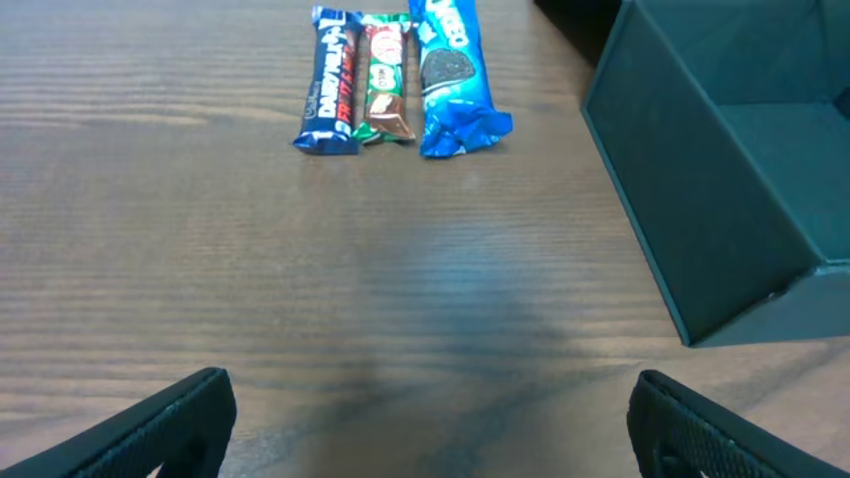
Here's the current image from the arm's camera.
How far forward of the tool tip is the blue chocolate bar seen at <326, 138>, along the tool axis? Approx. 19.1 centimeters.
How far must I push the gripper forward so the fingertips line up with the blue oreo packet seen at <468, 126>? Around 18.8 centimeters to go.
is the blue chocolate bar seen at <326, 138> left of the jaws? Yes.
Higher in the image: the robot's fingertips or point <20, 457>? In the image, the robot's fingertips appear higher than point <20, 457>.
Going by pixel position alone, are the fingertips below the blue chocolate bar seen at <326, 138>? Yes.
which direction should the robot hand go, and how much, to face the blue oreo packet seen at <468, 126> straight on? 2.4 centimeters to the right and 2.0 centimeters up in the gripper's own frame.
